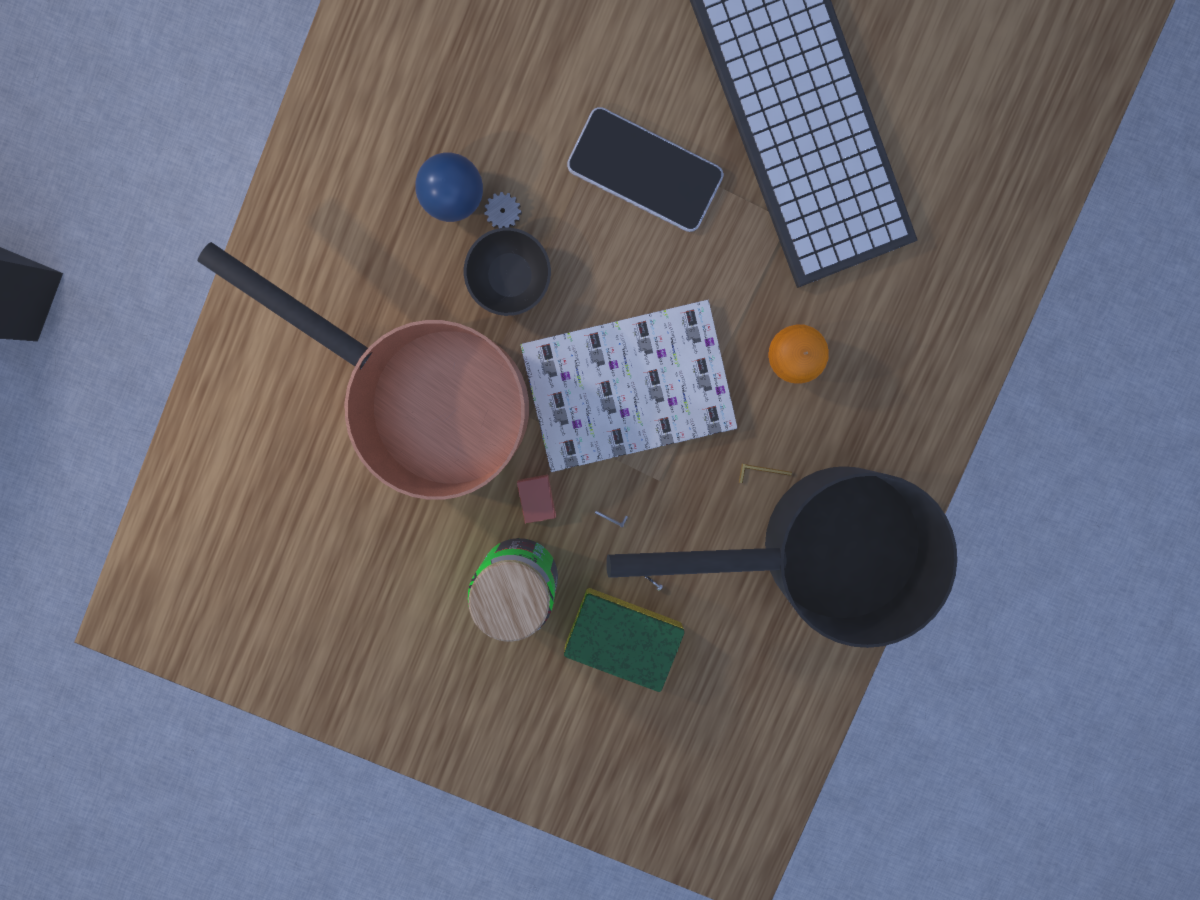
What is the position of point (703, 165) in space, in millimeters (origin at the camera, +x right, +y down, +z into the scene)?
(105, -290, 939)

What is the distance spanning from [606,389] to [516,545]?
0.605ft

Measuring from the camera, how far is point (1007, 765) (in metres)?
1.789

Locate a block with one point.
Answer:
(536, 499)

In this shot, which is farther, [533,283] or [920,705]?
[920,705]

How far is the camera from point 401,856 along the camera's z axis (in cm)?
179.9

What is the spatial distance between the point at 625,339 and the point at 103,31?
4.444 ft

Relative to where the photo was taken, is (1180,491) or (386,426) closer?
(386,426)

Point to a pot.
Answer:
(840, 556)

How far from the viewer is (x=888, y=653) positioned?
69.78 inches

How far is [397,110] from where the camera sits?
945 millimetres

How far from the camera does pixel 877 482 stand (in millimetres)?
970

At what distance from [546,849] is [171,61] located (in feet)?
5.391

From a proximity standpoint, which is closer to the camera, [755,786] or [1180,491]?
[755,786]

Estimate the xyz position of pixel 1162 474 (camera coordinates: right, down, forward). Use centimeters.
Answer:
(106.7, 4.7, 174.9)

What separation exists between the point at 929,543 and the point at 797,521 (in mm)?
134

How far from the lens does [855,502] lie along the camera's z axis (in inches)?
38.24

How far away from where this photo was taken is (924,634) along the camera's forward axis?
177.0 cm

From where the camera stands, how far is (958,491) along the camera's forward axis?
5.741ft
